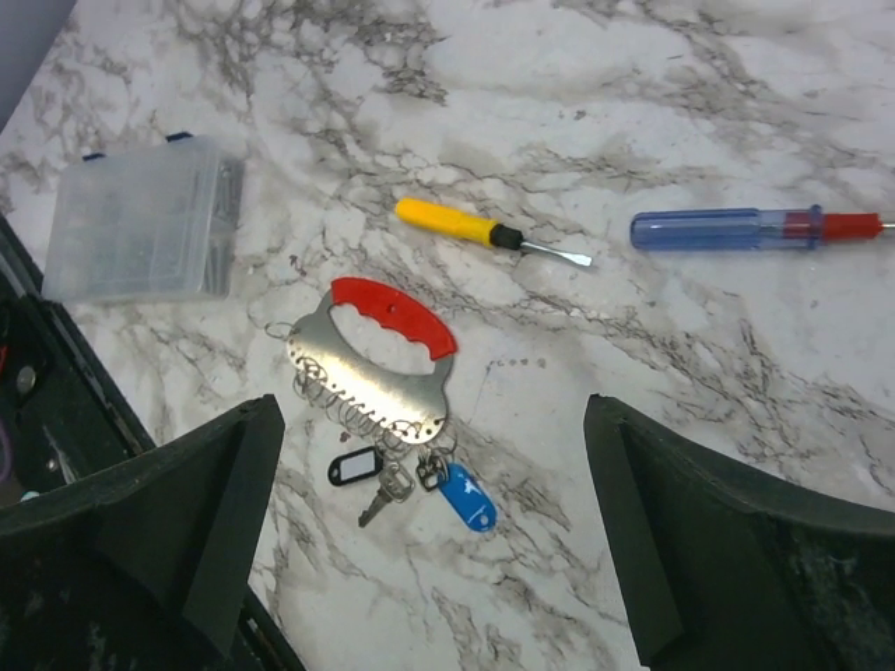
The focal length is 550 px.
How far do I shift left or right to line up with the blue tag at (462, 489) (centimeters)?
1.3 cm to the right
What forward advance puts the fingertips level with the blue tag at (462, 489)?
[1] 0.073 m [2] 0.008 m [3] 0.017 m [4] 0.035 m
[1]
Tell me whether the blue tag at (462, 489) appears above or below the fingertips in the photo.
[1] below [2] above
[1]
